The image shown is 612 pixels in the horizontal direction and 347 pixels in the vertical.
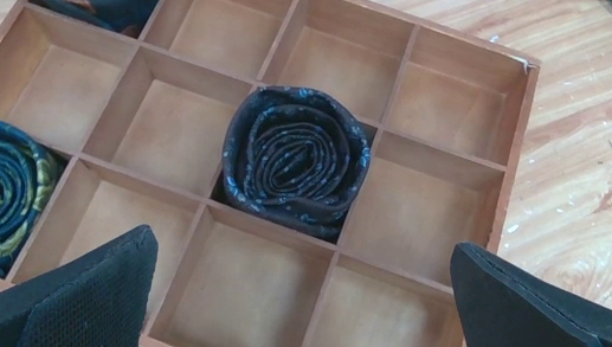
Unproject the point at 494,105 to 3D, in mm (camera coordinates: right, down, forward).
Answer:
(141, -50, 384)

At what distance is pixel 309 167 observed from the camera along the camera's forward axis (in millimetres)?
328

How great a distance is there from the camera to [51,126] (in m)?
0.36

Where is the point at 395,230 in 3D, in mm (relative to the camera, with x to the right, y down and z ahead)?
(61, 39, 349)

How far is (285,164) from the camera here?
12.87 inches

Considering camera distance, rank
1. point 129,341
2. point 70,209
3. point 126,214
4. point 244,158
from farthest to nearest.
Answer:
point 126,214 → point 70,209 → point 244,158 → point 129,341

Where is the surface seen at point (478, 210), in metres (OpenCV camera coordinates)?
(0.118, 0.025, 0.349)

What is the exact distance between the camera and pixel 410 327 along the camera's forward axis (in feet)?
1.08

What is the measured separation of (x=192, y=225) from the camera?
0.30m

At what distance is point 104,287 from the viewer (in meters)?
0.11

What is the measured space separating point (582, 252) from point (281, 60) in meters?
0.25

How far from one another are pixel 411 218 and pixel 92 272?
27.2cm

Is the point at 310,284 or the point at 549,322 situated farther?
the point at 310,284

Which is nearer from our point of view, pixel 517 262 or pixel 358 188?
pixel 358 188

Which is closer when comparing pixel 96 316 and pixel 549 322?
pixel 549 322

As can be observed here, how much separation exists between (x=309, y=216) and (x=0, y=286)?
0.18 metres

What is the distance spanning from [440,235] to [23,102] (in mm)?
309

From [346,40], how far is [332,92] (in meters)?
0.04

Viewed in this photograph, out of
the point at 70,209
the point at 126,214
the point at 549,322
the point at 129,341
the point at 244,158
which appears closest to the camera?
the point at 549,322

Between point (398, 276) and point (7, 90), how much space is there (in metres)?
0.29

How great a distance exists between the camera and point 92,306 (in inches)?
4.17

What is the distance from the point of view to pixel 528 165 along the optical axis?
0.38 m

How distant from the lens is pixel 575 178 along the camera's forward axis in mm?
373
